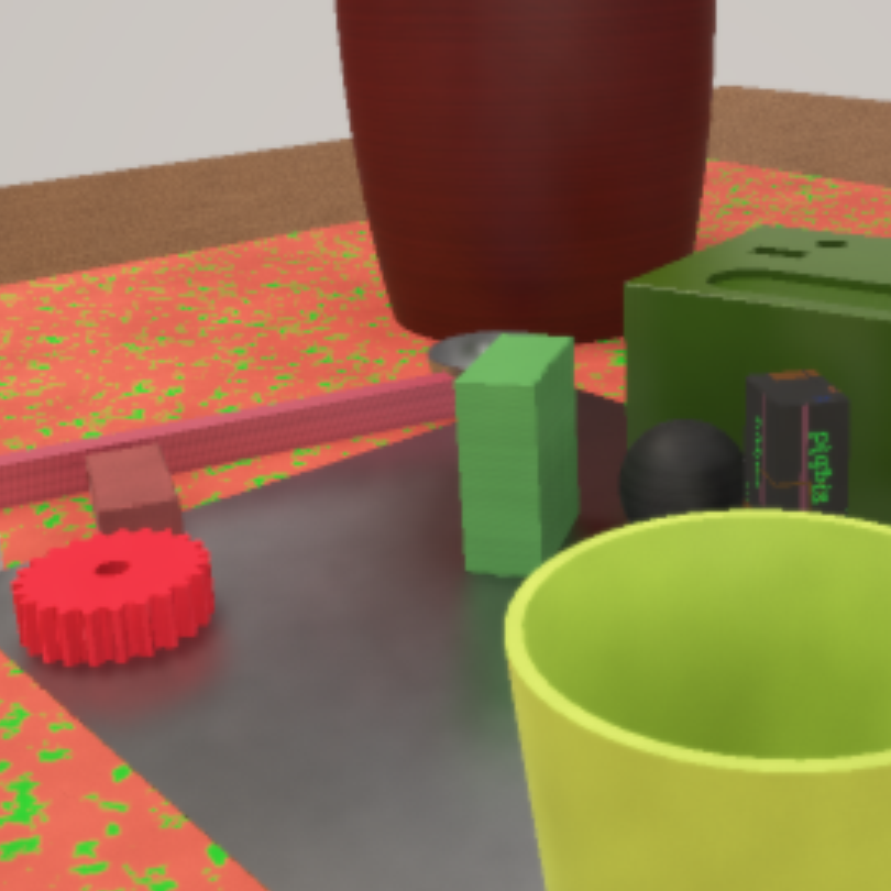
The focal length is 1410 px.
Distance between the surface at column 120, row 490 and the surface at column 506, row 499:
13.5 cm
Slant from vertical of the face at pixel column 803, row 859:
6 deg
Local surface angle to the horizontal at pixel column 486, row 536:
90 deg
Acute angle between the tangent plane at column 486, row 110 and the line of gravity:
4 deg
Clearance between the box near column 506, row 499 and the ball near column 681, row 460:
1.9 cm
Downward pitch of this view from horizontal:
21 deg
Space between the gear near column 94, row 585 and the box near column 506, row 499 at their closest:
7.7 cm
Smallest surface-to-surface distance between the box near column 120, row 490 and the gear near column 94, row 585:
1.0 cm
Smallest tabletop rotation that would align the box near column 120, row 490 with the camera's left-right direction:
72 deg
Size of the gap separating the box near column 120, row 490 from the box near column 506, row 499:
9.7 cm
